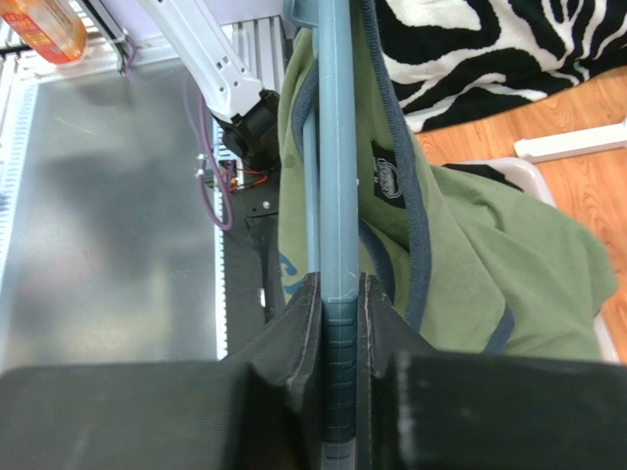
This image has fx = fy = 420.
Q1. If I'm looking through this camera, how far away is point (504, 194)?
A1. Approximately 16.1 inches

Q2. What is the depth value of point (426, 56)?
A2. Approximately 23.1 inches

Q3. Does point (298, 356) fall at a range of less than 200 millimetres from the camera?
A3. Yes

